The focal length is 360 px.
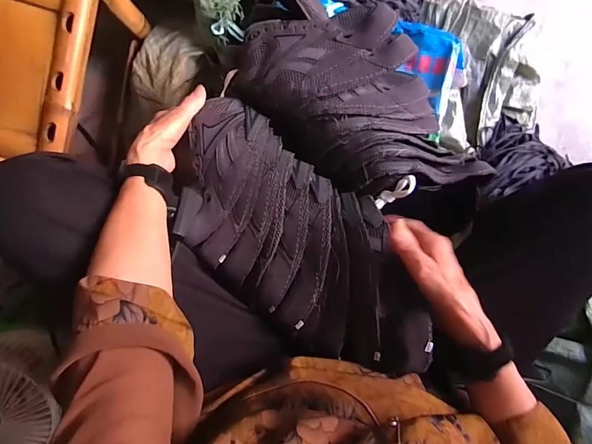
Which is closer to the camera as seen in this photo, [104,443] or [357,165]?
[104,443]

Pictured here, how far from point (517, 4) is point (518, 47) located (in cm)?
12.5

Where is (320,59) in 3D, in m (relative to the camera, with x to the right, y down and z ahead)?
(0.031, -0.207, 0.457)

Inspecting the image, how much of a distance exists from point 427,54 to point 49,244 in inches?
24.50

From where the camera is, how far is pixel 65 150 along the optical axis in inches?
20.66

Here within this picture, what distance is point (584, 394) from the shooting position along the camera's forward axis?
0.63 meters

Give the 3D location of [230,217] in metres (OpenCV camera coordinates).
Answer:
(-0.083, -0.005, 0.455)

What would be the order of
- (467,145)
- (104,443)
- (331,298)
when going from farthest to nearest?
(467,145) → (331,298) → (104,443)

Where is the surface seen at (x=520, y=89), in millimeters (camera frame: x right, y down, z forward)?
(505, -297, 804)

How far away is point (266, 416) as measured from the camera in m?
0.31

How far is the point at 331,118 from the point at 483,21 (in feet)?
1.68

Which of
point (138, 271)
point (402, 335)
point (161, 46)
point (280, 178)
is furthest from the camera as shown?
point (161, 46)

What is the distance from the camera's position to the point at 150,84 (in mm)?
669

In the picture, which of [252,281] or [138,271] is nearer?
[138,271]

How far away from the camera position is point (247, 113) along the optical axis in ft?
1.57

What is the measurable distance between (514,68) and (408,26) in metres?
0.30

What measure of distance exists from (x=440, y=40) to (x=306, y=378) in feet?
1.90

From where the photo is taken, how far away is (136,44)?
0.70m

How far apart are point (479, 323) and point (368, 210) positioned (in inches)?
6.79

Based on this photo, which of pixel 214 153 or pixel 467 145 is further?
pixel 467 145

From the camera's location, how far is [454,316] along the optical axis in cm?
34.9

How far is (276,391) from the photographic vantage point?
36.1 cm

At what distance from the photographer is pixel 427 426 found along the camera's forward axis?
0.28m
